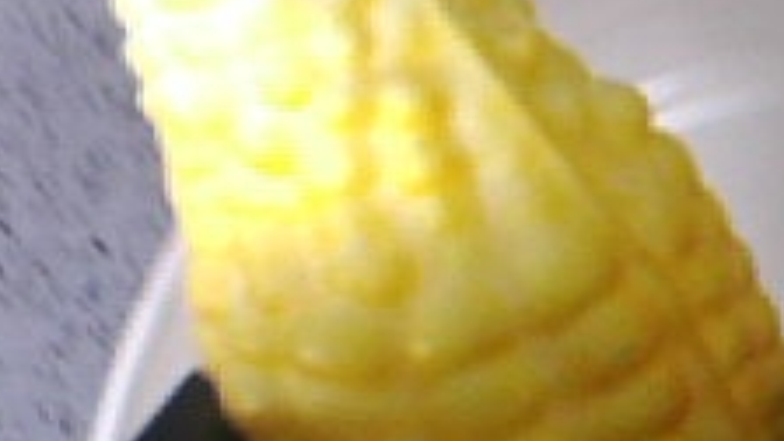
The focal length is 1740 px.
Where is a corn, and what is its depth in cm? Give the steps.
Pixel: (509, 376)
Edges: (230, 409), (753, 278)
Span in the image = √((753 - 230)² + (409 - 278)²) = 539 px
Physical span ≈ 3.4 cm
Distance from the camera = focal length × physical span / span in the image = 1740 × 3.4 / 539 = 11.0 cm
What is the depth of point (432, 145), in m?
0.102
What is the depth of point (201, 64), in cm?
10.5
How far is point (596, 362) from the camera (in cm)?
10.1
